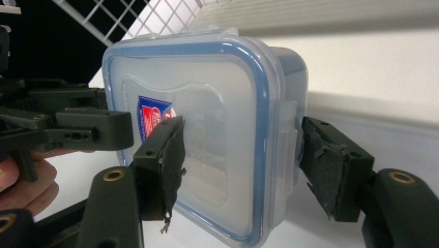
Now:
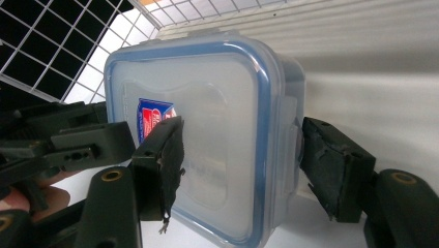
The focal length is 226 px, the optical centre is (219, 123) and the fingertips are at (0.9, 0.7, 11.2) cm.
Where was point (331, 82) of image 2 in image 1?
[343, 43]
